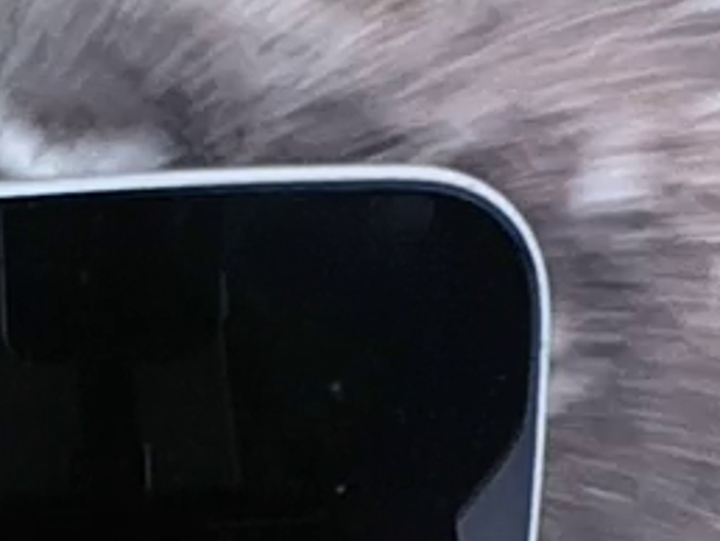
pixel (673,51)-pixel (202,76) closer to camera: pixel (202,76)
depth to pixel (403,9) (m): 0.138
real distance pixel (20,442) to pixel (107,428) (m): 0.007
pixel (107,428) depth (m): 0.076
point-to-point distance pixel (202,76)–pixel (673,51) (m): 0.079
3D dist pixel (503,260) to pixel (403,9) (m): 0.064
